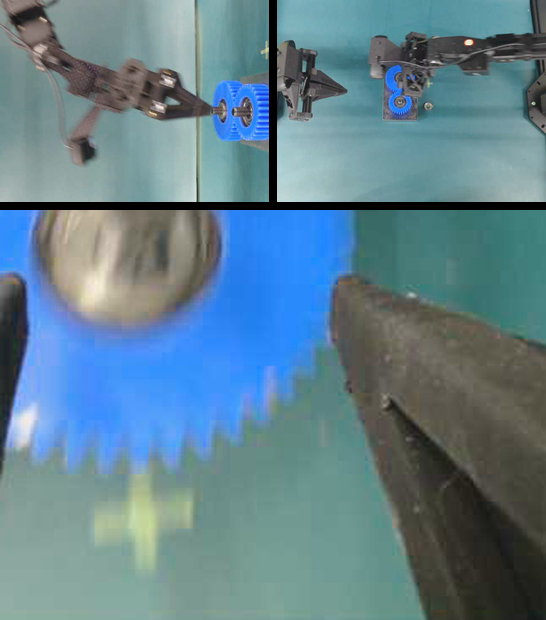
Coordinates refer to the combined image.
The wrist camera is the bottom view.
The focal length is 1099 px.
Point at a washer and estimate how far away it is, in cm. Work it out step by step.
Location: (125, 241)
Opposite edges: (34, 244), (220, 244)
Size in pixels = 220 - 34 = 186 px
Actual size ≈ 3.2 cm
Depth = focal length * actual size / size in pixels = 1099 * 3.2 / 186 = 18.9 cm
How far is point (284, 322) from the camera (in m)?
0.198
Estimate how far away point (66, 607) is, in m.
0.285
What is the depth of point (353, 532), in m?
0.291
